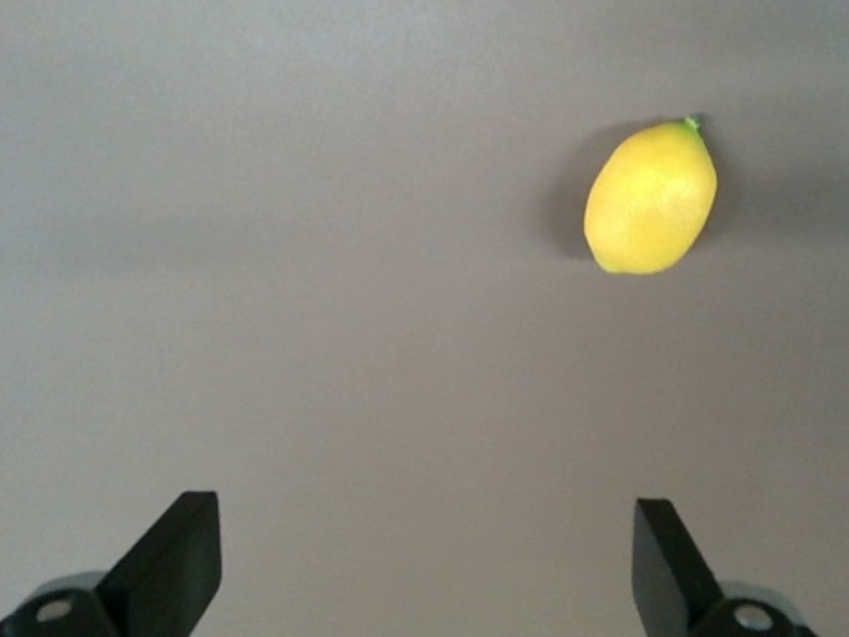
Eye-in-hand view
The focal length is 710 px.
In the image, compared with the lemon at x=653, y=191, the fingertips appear lower.
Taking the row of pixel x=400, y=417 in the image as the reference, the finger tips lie below it.
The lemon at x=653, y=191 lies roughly 9.7 inches from the fingertips.
